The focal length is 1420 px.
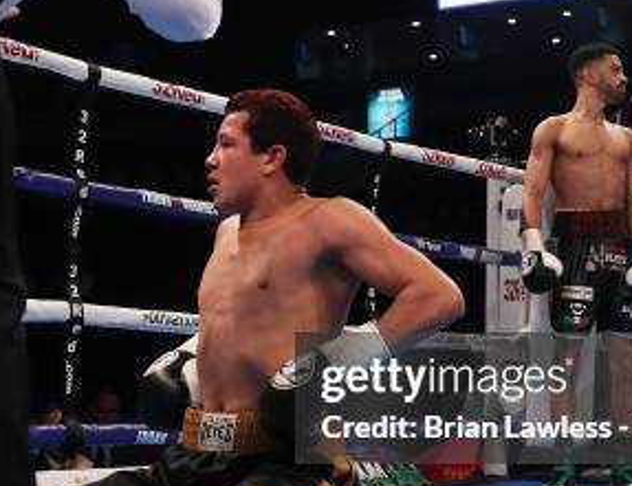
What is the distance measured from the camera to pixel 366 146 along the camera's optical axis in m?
4.79

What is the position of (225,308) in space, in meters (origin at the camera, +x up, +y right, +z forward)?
(-0.12, -0.17, 2.60)

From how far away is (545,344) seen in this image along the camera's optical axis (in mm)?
5646

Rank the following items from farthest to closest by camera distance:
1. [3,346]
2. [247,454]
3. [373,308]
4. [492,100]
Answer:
[492,100]
[373,308]
[247,454]
[3,346]

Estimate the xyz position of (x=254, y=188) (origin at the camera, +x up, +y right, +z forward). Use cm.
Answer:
(10, -11, 264)

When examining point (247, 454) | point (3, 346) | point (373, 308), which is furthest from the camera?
point (373, 308)

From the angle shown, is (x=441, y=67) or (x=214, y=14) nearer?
(x=214, y=14)

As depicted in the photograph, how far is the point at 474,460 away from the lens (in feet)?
18.9

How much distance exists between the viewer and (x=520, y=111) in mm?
16945

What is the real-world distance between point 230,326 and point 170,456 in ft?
0.88

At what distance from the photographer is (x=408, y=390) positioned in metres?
5.85

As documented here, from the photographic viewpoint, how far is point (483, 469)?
5.79 m

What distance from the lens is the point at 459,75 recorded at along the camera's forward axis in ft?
57.5

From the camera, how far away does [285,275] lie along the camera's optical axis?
2.58 meters

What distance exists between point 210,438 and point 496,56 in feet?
49.8

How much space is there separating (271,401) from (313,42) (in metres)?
15.7

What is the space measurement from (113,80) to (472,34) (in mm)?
13703

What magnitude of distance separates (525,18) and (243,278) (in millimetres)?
14510

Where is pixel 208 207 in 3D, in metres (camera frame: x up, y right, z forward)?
(0.10, -0.31, 4.08)

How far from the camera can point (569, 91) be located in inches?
644

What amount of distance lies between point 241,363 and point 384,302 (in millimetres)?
3438

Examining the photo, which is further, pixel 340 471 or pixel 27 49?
pixel 27 49

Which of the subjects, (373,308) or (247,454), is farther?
(373,308)
